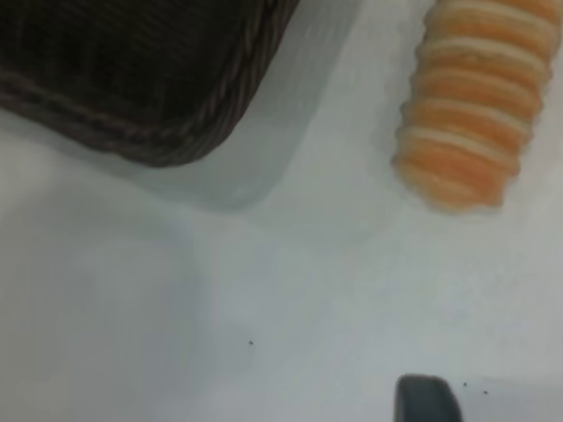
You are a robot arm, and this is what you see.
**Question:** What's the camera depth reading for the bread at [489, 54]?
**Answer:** 376 millimeters

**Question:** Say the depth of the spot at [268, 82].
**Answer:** 438 millimeters

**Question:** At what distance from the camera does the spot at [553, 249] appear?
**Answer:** 391 millimeters

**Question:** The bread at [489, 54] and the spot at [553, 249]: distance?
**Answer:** 99 millimeters

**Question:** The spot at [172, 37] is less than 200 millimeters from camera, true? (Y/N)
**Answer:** N

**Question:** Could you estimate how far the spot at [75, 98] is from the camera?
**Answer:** 351 millimeters

